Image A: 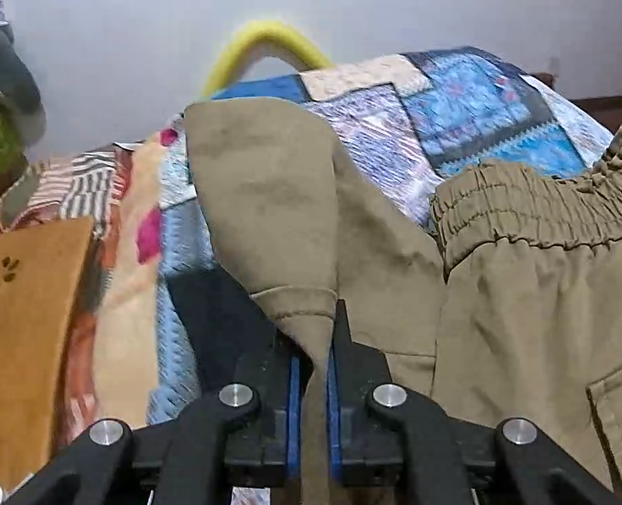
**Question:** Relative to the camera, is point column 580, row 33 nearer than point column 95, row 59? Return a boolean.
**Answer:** false

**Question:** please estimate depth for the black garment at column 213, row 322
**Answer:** around 446 millimetres

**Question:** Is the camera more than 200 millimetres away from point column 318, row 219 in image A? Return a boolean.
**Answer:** false

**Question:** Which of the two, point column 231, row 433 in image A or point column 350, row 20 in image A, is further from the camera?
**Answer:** point column 350, row 20 in image A

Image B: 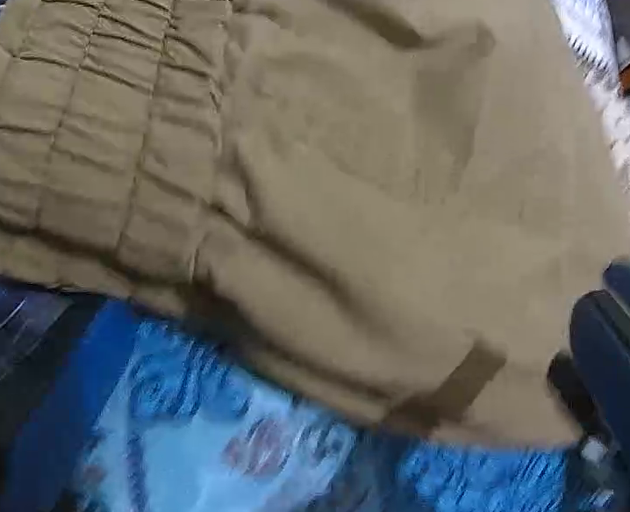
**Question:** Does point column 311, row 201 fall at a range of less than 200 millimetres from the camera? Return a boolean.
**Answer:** true

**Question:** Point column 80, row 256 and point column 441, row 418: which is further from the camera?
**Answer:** point column 441, row 418

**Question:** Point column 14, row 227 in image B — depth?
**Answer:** around 93 millimetres

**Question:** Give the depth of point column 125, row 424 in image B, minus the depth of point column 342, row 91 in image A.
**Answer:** -577 millimetres

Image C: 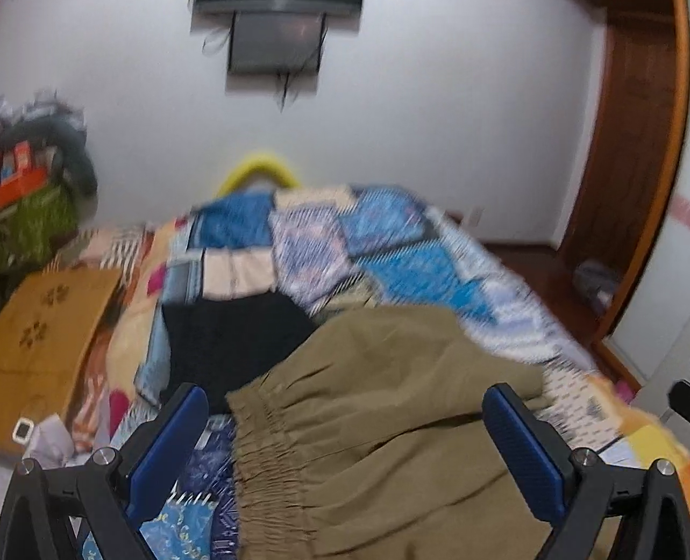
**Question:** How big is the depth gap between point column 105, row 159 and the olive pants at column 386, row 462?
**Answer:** around 987 millimetres

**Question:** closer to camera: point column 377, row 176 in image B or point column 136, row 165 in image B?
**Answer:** point column 136, row 165 in image B

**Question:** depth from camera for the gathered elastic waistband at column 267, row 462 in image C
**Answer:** around 248 millimetres

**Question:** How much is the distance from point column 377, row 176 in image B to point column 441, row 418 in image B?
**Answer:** around 64 millimetres

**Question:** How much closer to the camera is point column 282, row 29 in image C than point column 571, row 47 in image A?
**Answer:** 399 millimetres

